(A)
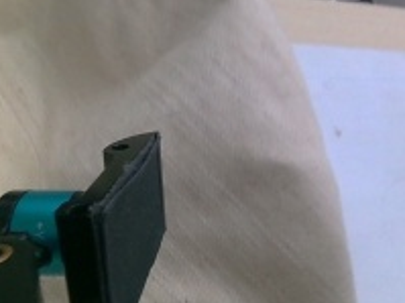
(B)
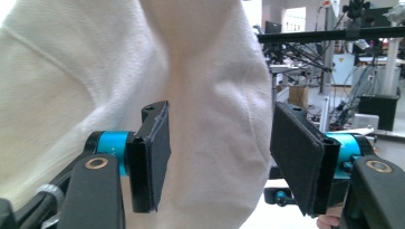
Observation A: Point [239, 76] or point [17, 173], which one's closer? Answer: point [239, 76]
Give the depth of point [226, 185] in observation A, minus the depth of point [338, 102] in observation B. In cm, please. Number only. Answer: -300.0
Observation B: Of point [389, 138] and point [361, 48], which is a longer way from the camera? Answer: point [361, 48]
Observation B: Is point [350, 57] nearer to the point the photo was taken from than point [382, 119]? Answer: no
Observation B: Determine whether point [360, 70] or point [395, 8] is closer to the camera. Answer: point [395, 8]
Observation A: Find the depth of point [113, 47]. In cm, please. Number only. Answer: 16.0
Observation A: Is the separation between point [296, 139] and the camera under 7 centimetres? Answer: no
